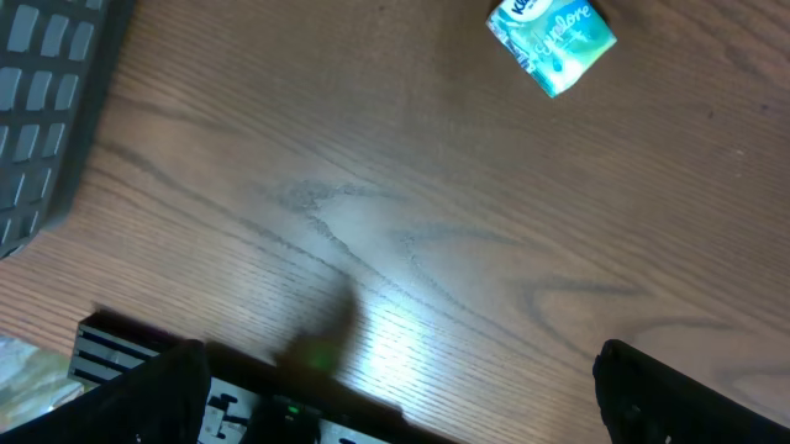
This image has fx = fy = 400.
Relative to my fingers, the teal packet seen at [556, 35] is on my right.
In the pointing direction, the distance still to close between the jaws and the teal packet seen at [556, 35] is 22.6 cm.
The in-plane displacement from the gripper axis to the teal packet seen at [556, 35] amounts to 10.7 cm to the right and 6.8 cm up.
